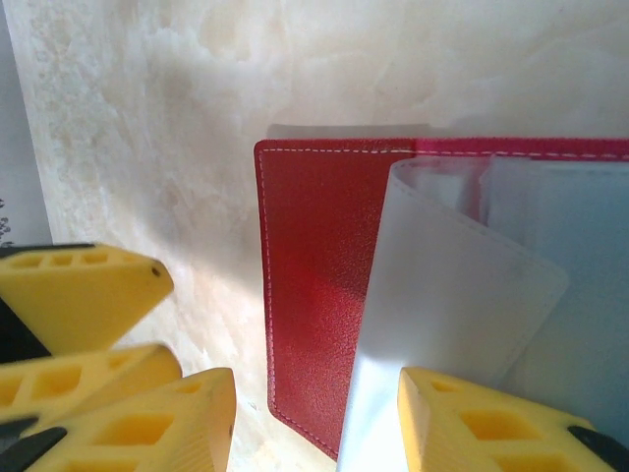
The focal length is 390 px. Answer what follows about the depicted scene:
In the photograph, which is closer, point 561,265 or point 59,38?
point 561,265

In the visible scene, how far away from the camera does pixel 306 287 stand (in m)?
0.127

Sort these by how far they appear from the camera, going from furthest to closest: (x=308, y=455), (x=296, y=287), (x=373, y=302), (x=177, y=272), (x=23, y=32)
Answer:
1. (x=23, y=32)
2. (x=177, y=272)
3. (x=308, y=455)
4. (x=296, y=287)
5. (x=373, y=302)

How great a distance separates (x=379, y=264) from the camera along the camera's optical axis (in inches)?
3.75

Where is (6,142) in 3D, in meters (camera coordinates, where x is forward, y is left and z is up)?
(0.475, 0.383, 0.122)

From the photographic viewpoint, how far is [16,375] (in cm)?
9.7

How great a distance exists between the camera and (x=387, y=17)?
0.293ft

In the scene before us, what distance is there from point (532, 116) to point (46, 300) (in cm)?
16.8

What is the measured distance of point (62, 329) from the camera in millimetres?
152

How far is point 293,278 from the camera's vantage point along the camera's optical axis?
0.429ft

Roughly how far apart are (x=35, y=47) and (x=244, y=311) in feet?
1.107

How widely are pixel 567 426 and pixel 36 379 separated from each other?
11.7 cm

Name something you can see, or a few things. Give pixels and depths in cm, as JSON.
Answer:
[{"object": "grey inner panel", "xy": [462, 285], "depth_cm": 8.0}]

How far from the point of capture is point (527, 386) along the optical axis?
0.248 ft

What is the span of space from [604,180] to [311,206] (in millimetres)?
73

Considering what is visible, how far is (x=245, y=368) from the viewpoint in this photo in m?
0.180

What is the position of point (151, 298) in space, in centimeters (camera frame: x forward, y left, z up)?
(15.8, 6.7, -2.4)

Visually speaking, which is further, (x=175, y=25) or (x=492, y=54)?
(x=175, y=25)
